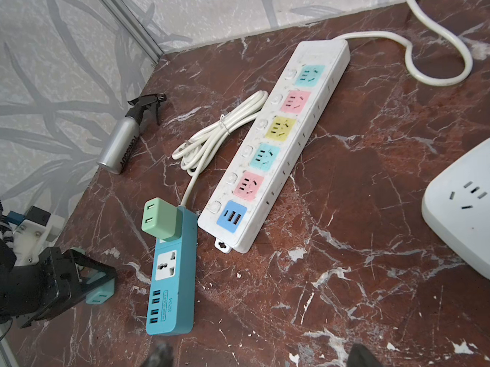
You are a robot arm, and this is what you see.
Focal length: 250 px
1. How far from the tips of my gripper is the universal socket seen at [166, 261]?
That's about 26.7 cm.
